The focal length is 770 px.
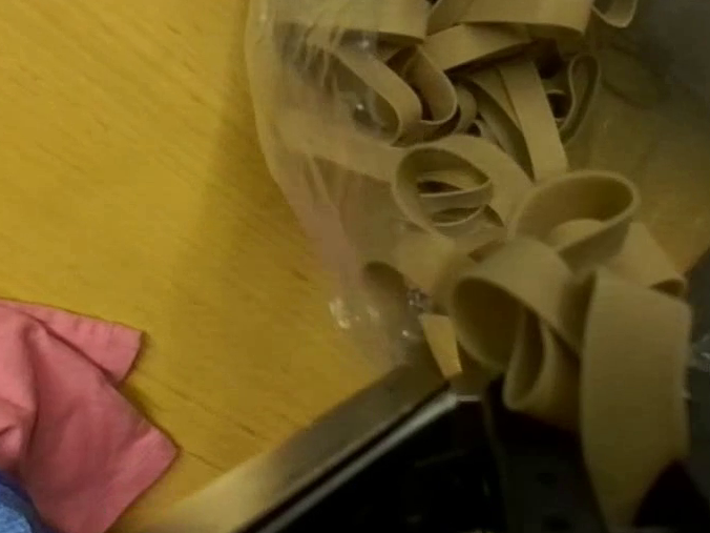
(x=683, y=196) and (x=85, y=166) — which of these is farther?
(x=683, y=196)

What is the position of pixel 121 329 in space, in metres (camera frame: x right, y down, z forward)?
(-0.121, 0.033, 0.410)

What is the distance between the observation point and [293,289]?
42.5 cm

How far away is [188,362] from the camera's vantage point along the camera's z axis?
16.95 inches

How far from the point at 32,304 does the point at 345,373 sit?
0.171m

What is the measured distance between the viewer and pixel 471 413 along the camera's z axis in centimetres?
12.0

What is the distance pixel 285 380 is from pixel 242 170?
0.128 meters

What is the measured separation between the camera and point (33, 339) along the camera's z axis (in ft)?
1.295

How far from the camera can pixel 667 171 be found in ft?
1.435

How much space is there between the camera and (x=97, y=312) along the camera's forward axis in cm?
40.9

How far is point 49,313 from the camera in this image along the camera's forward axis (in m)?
0.400

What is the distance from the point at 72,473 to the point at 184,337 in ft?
0.294

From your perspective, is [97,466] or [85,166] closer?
[85,166]

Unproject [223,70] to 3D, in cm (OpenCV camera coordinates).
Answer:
(-6.1, -9.2, 37.0)

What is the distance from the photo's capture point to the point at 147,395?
17.09 inches

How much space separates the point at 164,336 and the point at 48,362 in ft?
0.188

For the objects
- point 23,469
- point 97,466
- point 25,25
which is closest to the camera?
point 25,25

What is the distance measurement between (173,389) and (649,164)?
0.978 feet

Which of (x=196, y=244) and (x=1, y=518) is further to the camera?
(x=196, y=244)

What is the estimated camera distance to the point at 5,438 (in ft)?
1.201

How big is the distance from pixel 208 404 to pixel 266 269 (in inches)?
3.50

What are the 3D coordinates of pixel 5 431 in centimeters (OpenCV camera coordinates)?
(-16.1, 7.6, 36.7)

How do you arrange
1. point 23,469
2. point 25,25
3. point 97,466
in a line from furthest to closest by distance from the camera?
point 97,466
point 23,469
point 25,25
